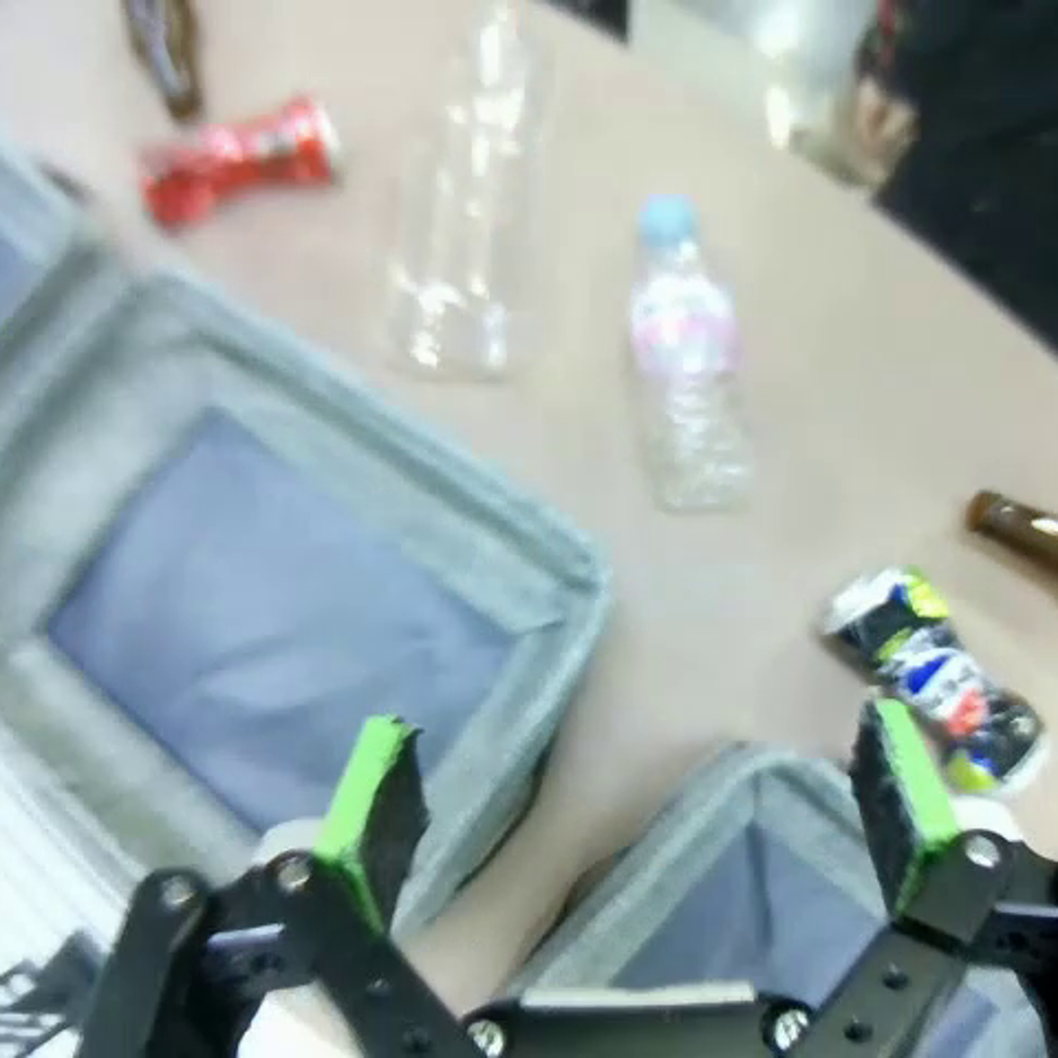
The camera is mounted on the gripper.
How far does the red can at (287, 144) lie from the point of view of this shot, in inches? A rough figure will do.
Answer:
16 in
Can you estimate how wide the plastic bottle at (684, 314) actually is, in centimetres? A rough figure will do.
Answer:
6 cm
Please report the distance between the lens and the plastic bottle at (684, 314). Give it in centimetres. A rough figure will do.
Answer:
40 cm
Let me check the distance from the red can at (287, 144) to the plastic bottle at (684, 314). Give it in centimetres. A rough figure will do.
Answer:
26 cm
